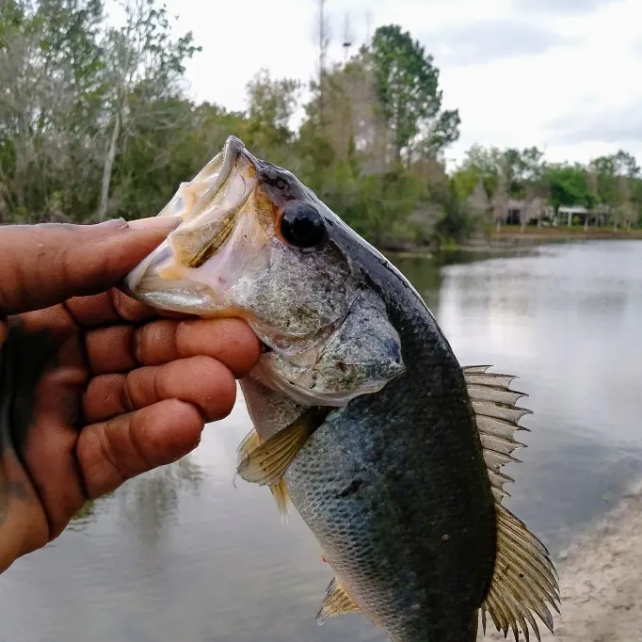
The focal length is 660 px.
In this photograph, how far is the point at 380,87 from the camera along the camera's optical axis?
5825 centimetres

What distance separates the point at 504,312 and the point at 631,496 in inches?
386

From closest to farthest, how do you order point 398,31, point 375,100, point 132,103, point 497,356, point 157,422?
point 157,422, point 497,356, point 132,103, point 375,100, point 398,31

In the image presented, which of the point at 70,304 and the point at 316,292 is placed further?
the point at 70,304

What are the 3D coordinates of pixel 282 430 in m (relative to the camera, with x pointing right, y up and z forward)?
(-0.10, -0.30, 1.78)

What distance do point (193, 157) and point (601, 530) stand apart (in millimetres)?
19678

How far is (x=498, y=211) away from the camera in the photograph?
76750mm

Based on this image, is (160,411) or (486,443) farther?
(486,443)

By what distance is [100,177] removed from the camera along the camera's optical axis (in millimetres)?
21719

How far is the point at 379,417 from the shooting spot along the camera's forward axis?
1.79m

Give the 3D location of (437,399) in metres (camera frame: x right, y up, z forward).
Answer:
(0.32, -0.22, 1.84)

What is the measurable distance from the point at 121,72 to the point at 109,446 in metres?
22.0

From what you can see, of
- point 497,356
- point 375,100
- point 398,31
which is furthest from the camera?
point 398,31

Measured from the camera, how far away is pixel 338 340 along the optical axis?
1.71m

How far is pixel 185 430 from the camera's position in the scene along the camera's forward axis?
165 centimetres

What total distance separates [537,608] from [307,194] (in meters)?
1.49

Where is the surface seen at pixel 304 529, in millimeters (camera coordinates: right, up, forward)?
(-124, -1575, 4992)

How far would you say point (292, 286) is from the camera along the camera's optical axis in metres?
1.66

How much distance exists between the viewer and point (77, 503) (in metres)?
2.06

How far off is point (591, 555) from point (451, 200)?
42.9 metres

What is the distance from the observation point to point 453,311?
15.3 metres

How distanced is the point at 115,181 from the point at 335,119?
63.4ft

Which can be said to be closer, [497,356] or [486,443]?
[486,443]
